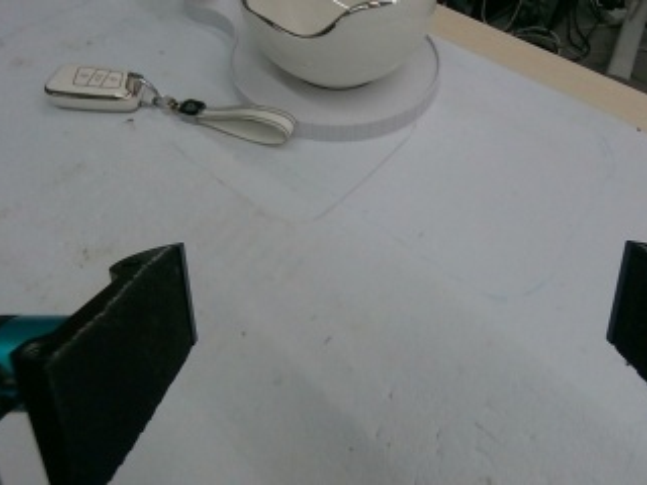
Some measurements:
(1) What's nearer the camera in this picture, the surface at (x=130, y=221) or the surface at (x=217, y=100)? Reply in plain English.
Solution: The closer one is the surface at (x=130, y=221).
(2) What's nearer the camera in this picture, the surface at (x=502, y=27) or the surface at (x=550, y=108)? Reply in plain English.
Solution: The closer one is the surface at (x=550, y=108).
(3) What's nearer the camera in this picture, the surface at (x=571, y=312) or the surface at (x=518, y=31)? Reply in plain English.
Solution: The closer one is the surface at (x=571, y=312).
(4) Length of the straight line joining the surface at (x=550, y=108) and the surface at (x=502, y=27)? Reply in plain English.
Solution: About 138.4 centimeters.
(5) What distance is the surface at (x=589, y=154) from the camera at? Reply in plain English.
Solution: Maybe 30.4 centimeters.
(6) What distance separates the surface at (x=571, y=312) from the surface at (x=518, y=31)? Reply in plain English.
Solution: Around 153.2 centimeters.
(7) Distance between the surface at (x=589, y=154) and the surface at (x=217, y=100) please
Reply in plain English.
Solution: approx 27.9 centimeters
